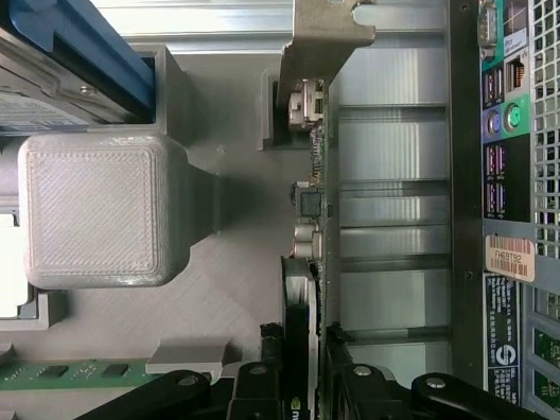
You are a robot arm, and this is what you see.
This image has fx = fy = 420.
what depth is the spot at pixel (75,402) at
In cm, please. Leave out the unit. 21.4
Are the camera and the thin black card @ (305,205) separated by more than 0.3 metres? no
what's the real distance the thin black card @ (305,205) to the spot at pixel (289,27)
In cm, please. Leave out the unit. 12.0
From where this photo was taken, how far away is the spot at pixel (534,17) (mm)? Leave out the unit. 163
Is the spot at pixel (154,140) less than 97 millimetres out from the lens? yes
